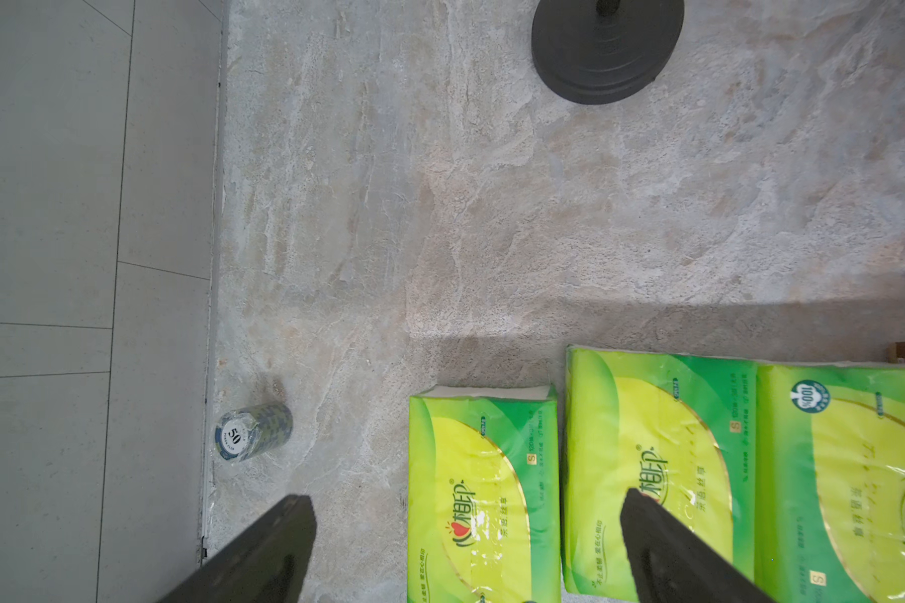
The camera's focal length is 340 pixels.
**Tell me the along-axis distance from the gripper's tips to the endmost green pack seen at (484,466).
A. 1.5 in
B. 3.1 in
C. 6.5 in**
B. 3.1 in

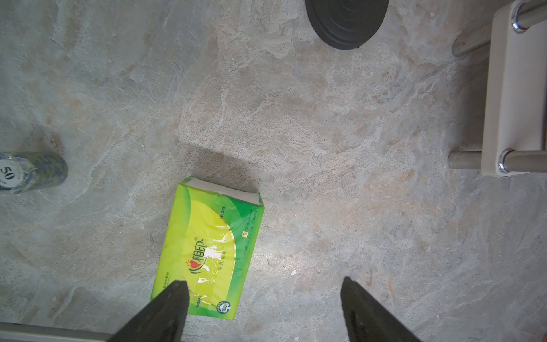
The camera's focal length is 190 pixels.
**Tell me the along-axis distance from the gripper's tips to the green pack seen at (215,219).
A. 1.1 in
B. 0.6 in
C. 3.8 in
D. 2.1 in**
C. 3.8 in

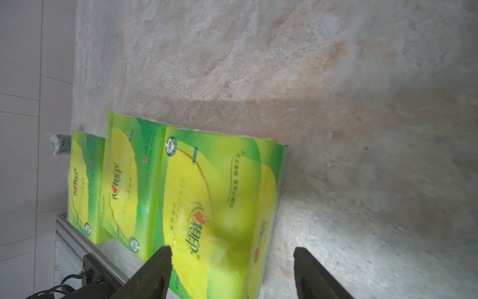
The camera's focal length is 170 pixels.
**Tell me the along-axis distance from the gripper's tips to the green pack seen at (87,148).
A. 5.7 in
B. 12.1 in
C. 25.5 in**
A. 5.7 in

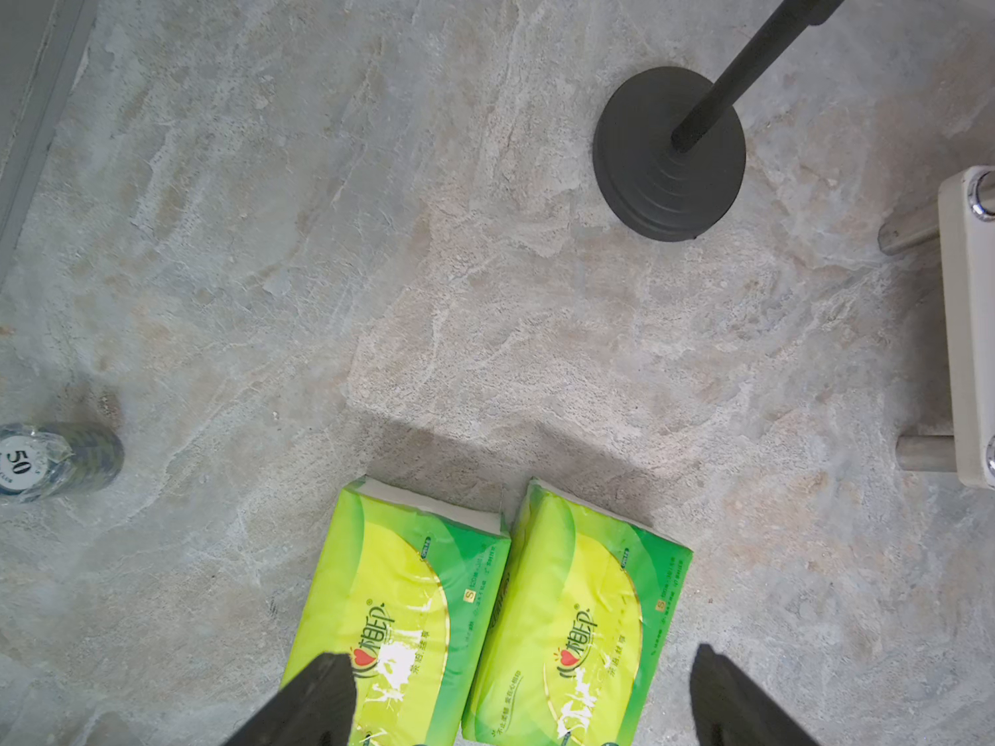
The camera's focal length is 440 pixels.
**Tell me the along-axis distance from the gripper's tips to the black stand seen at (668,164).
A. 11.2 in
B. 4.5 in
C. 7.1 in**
A. 11.2 in

